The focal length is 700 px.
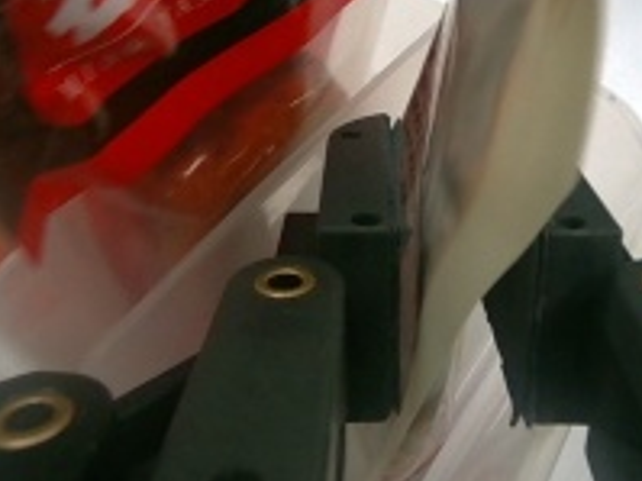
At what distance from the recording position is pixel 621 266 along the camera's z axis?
79 mm

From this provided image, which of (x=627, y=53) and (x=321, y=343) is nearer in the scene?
(x=321, y=343)

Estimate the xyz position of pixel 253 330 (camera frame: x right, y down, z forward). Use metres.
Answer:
(-0.007, 0.009, 0.072)

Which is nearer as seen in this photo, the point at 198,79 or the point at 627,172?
the point at 198,79

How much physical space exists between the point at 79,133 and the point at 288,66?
1.91 inches

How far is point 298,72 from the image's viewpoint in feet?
0.460

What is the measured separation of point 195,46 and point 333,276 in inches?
2.07

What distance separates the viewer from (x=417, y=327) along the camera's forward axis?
89mm

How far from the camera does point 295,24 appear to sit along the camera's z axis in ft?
0.427

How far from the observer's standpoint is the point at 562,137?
0.075 meters

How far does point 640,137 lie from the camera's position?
9.23 inches

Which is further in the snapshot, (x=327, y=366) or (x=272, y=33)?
(x=272, y=33)

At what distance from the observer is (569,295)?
0.081 meters

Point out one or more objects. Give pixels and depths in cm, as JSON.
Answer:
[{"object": "pale snack packet", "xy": [514, 133], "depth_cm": 7.5}]

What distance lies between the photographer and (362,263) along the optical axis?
0.083m

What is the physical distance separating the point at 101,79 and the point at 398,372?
0.186ft

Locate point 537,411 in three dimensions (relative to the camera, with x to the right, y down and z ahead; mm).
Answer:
(27, 21, 87)

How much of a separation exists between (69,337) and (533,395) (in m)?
0.123
